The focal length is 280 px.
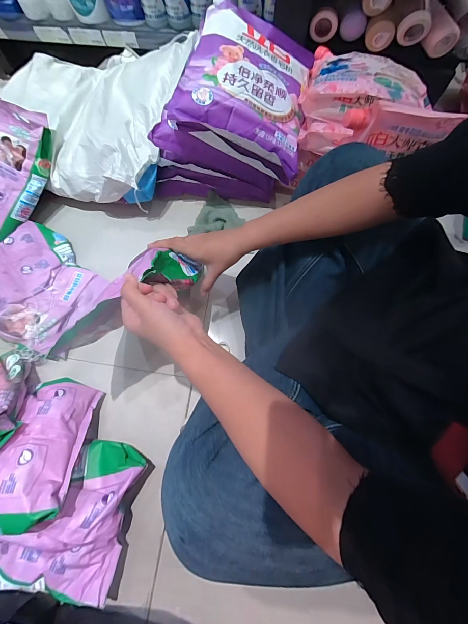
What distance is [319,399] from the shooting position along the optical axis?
1.319 ft

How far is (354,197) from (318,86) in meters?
0.297

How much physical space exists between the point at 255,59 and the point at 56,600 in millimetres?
971

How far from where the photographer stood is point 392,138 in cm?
45.7

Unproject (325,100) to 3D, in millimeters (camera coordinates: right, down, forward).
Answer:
(172, -404, 478)

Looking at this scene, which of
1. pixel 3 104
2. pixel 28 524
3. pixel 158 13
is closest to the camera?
pixel 28 524

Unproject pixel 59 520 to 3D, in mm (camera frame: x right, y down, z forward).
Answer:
(-253, 291, 462)

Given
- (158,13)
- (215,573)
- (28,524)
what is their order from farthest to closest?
(158,13)
(28,524)
(215,573)

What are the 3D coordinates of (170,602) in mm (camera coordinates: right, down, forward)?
(-96, 428, 505)

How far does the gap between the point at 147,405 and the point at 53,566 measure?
23.5 cm

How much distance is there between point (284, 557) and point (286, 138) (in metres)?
0.622

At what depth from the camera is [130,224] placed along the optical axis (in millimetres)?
677

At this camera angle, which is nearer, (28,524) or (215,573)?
(215,573)

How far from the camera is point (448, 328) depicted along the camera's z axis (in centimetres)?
37.9

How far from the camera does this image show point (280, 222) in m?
0.403

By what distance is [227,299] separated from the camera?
0.621 m

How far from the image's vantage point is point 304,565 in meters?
0.308

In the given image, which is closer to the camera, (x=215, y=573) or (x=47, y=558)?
(x=215, y=573)

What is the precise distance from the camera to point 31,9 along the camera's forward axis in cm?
64.2

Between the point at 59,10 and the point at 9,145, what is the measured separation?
448mm

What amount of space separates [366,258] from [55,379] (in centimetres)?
60.4

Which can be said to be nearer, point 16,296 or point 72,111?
point 16,296

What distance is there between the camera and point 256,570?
0.298 m
